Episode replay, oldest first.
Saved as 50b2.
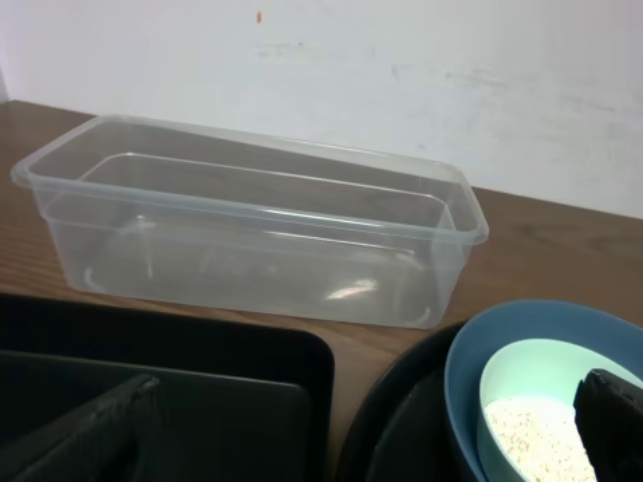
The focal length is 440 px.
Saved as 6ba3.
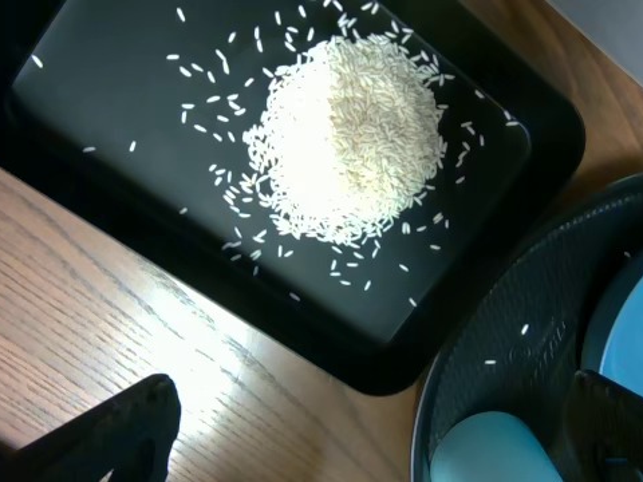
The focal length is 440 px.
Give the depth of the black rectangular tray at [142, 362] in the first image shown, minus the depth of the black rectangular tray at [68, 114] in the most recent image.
52 mm
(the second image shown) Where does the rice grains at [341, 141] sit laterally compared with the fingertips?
left by 17 mm
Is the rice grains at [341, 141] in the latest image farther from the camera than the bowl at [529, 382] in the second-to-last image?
no
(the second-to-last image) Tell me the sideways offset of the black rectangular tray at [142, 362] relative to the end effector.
left by 148 mm
